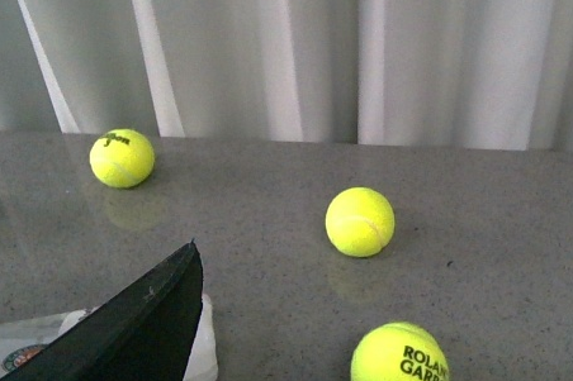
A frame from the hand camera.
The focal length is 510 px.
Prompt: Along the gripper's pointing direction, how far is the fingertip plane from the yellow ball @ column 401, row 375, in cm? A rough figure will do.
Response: 13

